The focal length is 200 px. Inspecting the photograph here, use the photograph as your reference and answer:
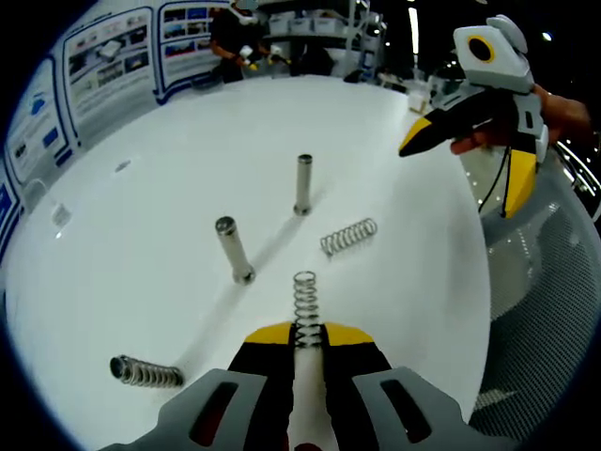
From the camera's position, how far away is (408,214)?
198 millimetres

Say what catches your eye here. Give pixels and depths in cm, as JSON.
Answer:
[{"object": "held spring", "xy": [302, 299], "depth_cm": 13.3}, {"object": "loose spring", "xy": [347, 236], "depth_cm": 17.2}]

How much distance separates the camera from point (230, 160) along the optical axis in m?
0.251

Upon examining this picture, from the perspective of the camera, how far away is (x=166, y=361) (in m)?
0.091

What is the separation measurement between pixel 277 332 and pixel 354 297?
0.067m

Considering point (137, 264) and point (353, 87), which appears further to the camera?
point (353, 87)

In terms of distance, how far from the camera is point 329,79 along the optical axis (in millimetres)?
1057

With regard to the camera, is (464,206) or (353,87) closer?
(464,206)

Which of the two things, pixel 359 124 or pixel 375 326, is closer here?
pixel 375 326

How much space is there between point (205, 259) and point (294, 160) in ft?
0.562

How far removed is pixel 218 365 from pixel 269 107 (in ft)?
1.731

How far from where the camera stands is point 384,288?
140 millimetres

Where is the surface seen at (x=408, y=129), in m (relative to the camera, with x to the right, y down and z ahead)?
(0.270, -0.260, 0.415)

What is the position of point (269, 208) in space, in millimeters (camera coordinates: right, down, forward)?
(-33, -21, 191)

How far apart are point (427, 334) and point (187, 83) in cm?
257.2

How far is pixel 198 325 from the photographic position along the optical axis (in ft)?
0.372

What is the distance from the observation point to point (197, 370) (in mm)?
92

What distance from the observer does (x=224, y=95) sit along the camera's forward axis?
1.993ft
